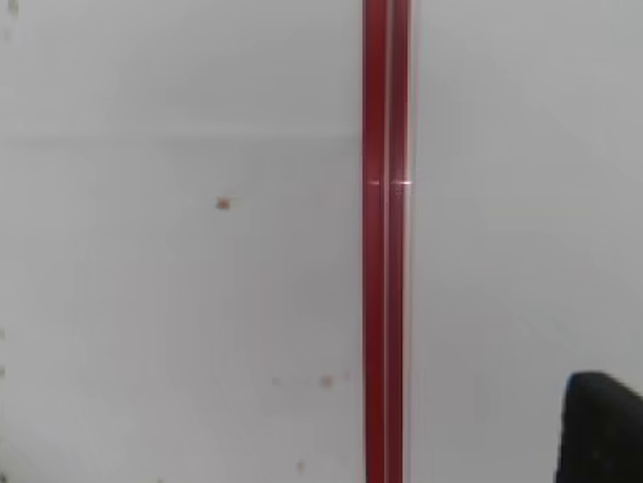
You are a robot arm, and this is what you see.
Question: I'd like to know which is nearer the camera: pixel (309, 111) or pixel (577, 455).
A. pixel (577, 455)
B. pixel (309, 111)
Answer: A. pixel (577, 455)

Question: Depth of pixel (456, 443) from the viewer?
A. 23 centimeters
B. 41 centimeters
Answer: A. 23 centimeters

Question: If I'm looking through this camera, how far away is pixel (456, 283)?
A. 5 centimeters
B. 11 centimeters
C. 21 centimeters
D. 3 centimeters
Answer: C. 21 centimeters

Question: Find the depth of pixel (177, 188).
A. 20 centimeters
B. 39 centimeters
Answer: A. 20 centimeters

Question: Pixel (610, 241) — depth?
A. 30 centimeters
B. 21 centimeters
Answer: B. 21 centimeters

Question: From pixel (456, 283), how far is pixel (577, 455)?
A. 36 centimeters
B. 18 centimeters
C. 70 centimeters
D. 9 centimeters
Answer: D. 9 centimeters

